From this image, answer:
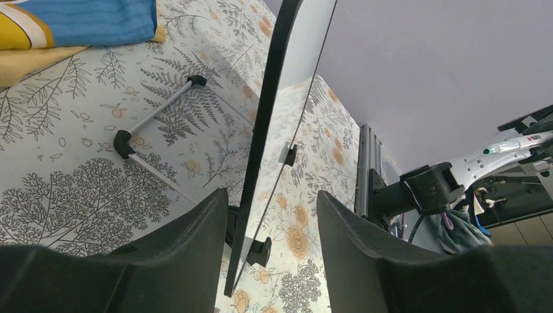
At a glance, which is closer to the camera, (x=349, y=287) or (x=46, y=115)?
(x=349, y=287)

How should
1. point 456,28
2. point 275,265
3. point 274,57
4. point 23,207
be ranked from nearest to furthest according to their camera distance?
point 274,57 < point 23,207 < point 275,265 < point 456,28

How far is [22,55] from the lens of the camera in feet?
0.634

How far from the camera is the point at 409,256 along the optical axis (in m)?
0.064

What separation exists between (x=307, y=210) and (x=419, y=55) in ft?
1.793

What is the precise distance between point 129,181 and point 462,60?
77.6cm

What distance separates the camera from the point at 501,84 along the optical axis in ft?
2.252

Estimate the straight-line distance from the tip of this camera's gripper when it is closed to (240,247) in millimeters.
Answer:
40

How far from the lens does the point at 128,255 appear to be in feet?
0.205

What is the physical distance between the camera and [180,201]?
0.827 ft

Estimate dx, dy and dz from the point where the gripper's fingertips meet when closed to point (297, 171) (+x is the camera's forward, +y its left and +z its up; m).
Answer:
(0.274, -0.032, 0.000)

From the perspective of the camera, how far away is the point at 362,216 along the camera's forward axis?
1.677 feet

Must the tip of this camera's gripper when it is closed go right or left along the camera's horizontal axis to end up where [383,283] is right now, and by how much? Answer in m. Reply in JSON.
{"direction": "right", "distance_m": 0.024}

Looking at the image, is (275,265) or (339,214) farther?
(275,265)

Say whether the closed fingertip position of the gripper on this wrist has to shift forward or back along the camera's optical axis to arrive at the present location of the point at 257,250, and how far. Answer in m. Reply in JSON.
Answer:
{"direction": "forward", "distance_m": 0.104}

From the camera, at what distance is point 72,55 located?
232 millimetres

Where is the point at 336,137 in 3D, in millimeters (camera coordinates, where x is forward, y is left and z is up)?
(609, -128, 48)

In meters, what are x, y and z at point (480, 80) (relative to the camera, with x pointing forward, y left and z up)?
(0.693, -0.507, 0.198)

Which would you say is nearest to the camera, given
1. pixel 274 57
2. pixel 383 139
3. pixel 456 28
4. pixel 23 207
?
pixel 274 57

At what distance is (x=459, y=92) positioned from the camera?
2.362ft

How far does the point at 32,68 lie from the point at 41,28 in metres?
0.030

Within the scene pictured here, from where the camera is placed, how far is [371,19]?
0.679m

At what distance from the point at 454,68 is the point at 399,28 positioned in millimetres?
173

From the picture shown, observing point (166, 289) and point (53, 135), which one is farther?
point (53, 135)

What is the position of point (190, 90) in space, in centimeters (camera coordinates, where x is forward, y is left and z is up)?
(32.9, 10.2, 8.1)

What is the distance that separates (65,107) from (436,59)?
0.764 m
